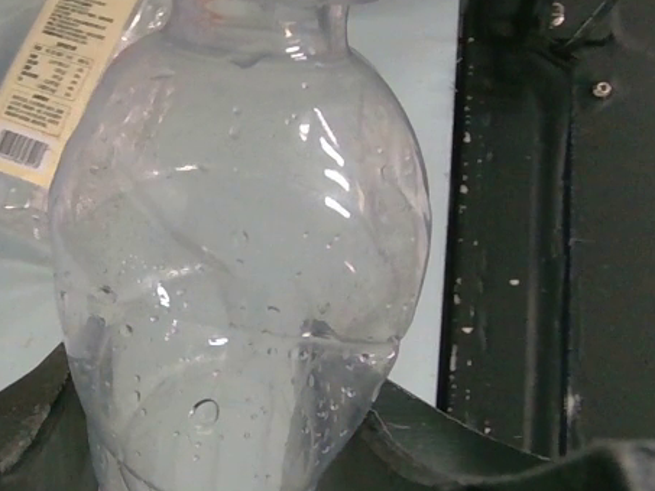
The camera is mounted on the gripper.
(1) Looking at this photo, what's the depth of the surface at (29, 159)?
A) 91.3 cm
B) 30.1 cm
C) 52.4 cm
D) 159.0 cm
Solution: B
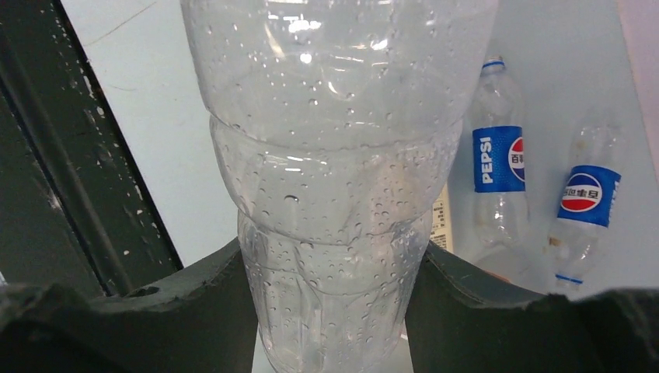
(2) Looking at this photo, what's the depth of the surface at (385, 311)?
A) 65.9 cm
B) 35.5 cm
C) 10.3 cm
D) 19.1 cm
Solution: C
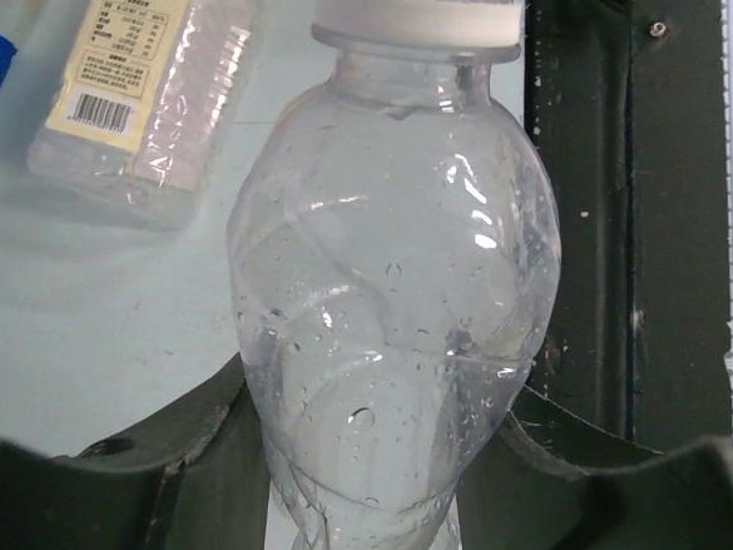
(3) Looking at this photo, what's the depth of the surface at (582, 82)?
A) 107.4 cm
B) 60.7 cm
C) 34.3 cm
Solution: C
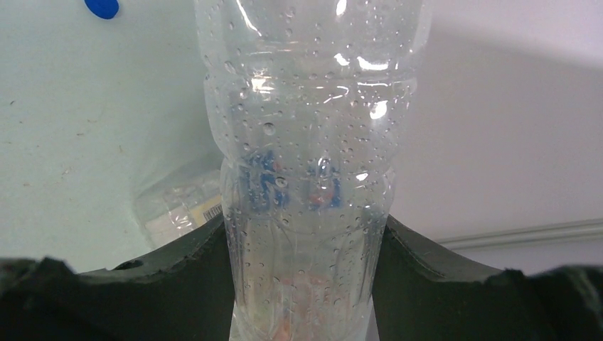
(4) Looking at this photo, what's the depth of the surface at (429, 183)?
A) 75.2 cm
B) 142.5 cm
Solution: A
